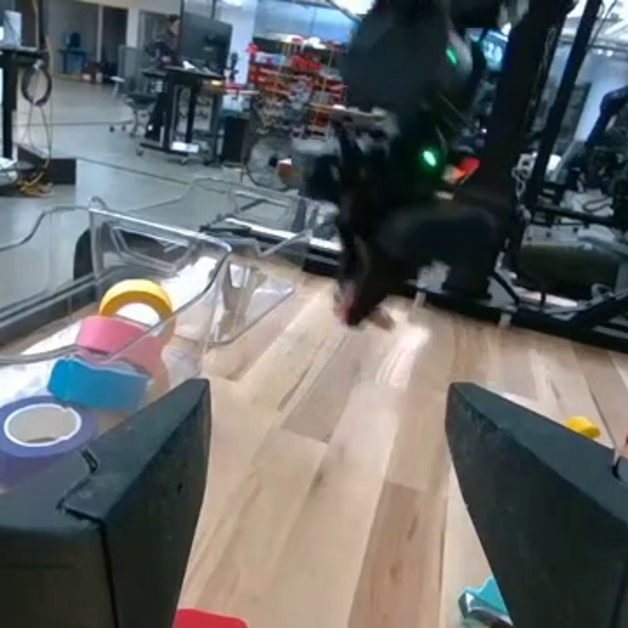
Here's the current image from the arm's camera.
(1) Pushing the purple tape roll at (42, 428) leftward: does that bring it nearer the image centre?
Solution: No.
(2) Which direction in the camera image, right or left, would you advise sending the gripper so it ends up nearer the purple tape roll at (42, 428)?
Solution: Left.
